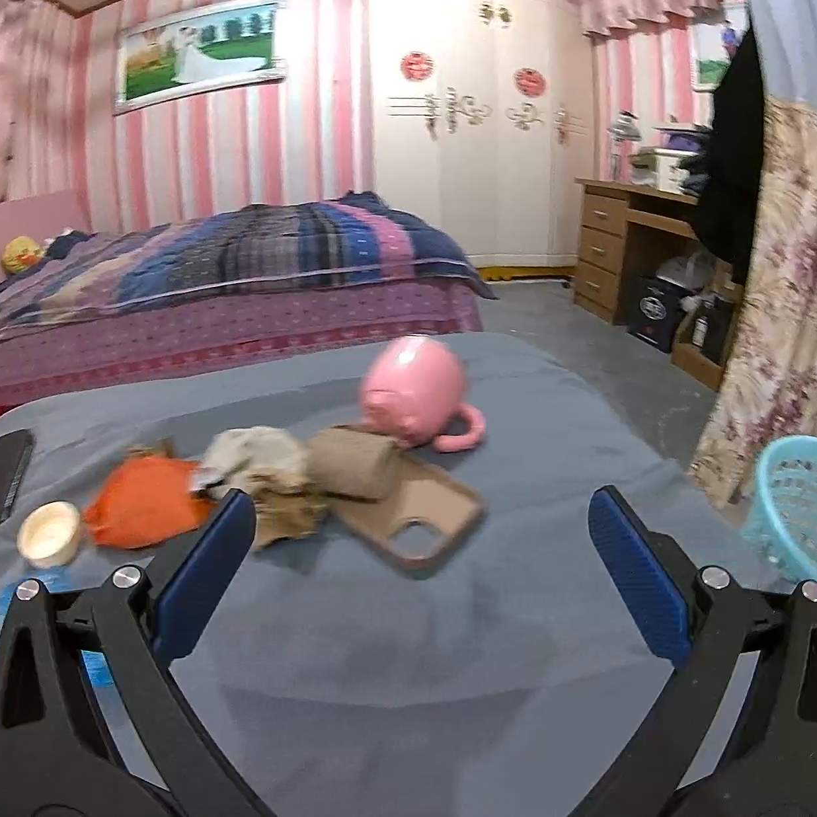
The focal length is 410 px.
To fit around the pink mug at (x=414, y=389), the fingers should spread 8cm.
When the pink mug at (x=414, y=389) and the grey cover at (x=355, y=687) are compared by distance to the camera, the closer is the grey cover.
